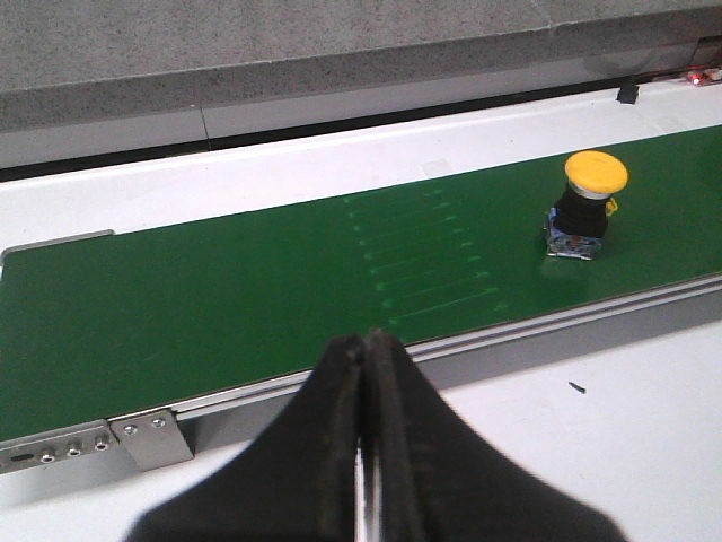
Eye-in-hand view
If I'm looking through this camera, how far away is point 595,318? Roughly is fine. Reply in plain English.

I'd estimate 0.39 m.

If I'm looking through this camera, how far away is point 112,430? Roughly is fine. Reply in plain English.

I'd estimate 0.32 m.

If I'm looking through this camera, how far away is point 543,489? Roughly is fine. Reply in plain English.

I'd estimate 0.06 m.

